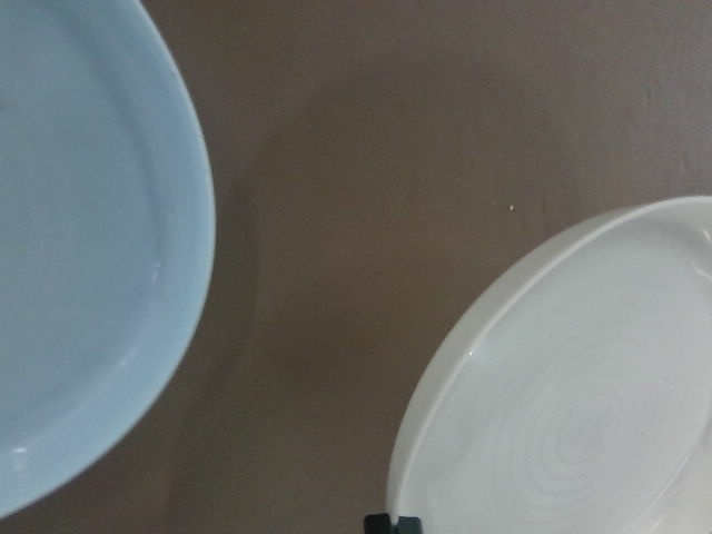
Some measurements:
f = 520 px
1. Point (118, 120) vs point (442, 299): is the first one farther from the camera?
No
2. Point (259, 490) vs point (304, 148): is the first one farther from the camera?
Yes
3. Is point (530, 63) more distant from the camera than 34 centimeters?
No
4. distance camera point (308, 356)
The camera is 20.1 centimeters from point (308, 356).
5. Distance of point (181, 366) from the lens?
Roughly 18.0 centimeters.
